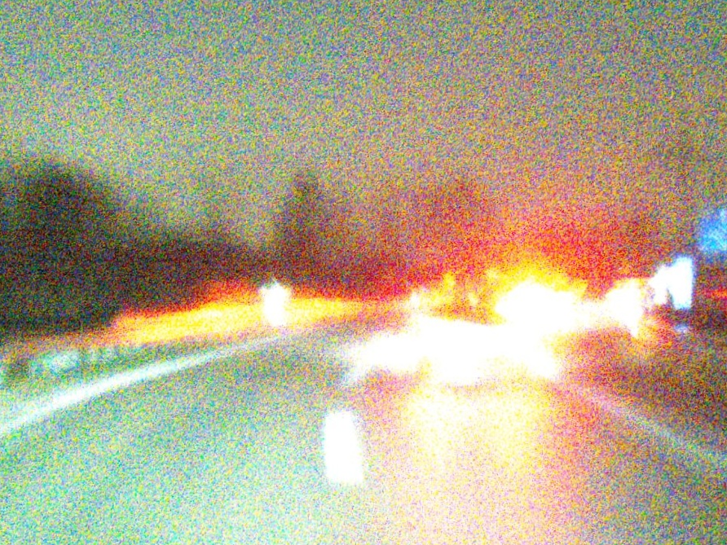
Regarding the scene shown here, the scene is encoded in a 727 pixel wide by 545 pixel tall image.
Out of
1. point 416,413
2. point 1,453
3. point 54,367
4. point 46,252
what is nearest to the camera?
point 1,453

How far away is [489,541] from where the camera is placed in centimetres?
865

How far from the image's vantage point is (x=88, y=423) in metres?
15.0

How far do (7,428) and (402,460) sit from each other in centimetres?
457

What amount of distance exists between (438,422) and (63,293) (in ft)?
74.4

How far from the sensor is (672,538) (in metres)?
9.24

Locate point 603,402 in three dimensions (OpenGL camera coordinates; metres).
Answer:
(3.85, -2.00, -21.64)

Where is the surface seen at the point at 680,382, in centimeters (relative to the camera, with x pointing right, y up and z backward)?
(641, -213, -2734)

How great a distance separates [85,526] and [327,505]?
217 centimetres

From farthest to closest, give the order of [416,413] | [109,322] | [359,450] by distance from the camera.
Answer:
1. [109,322]
2. [416,413]
3. [359,450]

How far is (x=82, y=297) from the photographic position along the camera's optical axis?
122 ft

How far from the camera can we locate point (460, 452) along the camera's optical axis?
13.5 meters

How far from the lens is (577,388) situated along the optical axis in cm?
2436

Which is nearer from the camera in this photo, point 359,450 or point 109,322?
point 359,450

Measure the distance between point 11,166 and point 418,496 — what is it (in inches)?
1795

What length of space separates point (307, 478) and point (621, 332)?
1396 inches

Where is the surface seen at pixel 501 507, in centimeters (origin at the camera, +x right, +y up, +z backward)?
(104, -169, -1002)

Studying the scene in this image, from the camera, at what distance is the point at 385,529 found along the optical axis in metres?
8.93

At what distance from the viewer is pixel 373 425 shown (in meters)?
15.7

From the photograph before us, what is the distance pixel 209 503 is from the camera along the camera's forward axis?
9.78 metres

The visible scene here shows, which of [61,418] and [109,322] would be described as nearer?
[61,418]

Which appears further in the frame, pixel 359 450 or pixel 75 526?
pixel 359 450

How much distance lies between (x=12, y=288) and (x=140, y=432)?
919 inches
